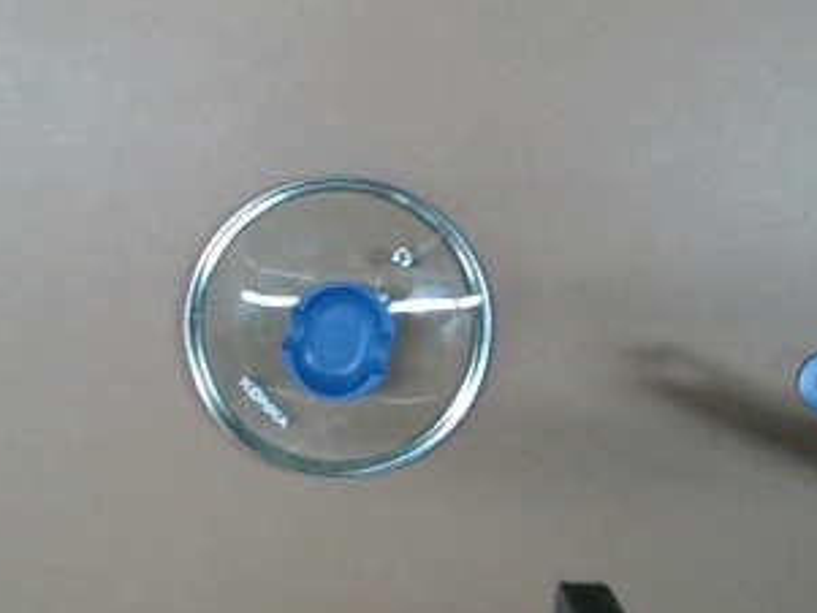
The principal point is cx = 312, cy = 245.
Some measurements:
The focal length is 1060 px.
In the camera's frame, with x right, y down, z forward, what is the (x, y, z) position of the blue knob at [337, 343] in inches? (0.5, 2.0, 21.4)
